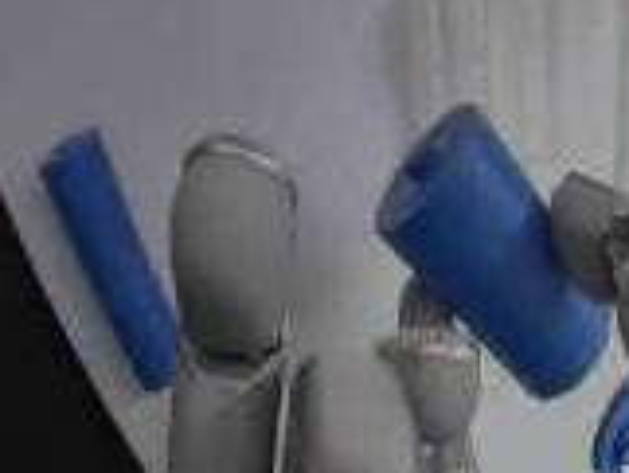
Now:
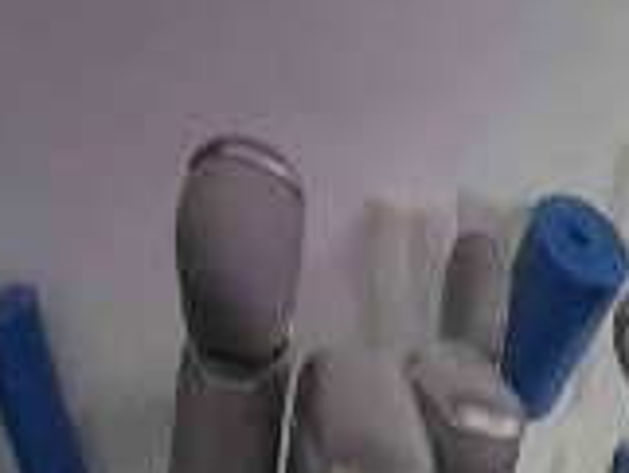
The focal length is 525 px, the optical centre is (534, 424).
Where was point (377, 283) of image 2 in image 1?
[417, 75]
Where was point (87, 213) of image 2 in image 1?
[134, 56]
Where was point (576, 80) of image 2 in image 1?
out of view
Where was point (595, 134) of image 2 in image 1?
out of view
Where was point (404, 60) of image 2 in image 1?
out of view
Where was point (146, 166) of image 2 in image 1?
out of view
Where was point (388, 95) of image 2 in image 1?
out of view
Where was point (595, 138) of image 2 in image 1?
out of view
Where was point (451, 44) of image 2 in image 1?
out of view
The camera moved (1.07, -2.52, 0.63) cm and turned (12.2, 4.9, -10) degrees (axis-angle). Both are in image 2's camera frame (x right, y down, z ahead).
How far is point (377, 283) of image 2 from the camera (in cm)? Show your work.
Same point in image 1: (417, 75)
Lens distortion: too large to triangulate
Depth ≈ 14.9 cm
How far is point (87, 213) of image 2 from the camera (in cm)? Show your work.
Same point in image 1: (134, 56)
Lens distortion: too large to triangulate
Depth ≈ 8.4 cm
